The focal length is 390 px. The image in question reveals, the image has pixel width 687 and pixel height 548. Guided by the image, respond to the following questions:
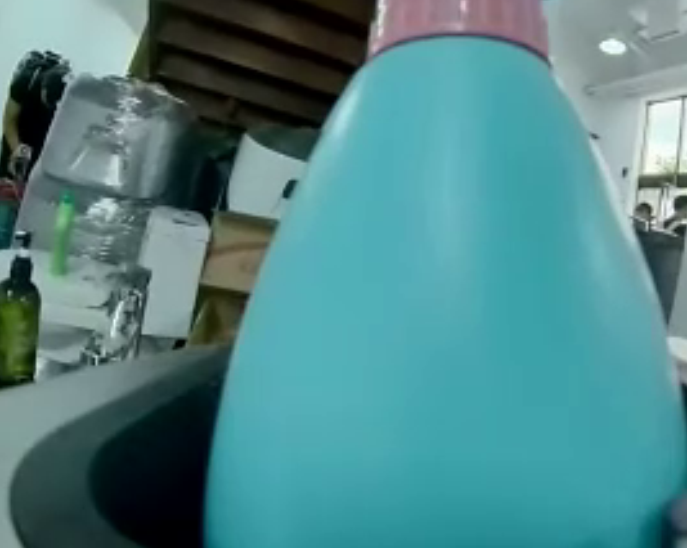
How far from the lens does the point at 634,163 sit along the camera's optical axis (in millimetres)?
5652

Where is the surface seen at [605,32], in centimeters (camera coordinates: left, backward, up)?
(-452.2, -482.9, 410.0)

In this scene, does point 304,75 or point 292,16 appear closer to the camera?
point 292,16

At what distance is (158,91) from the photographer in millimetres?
1375

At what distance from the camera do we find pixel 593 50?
5.422 meters

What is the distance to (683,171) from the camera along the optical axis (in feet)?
16.795

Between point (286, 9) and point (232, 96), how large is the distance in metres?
0.678

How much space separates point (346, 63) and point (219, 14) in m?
0.739

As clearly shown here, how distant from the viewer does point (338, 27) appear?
1.865 meters

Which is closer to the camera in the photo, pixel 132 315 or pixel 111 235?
pixel 132 315

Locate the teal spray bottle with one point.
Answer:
[441, 379]

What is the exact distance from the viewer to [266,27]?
1817 mm

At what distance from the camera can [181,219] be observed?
3.773ft

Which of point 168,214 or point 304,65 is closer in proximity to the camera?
point 168,214

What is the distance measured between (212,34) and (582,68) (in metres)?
7.080

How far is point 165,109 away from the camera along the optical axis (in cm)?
140.1

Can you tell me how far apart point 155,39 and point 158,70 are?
231 millimetres

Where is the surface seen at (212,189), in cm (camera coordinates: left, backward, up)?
(76.6, -223.9, 45.8)
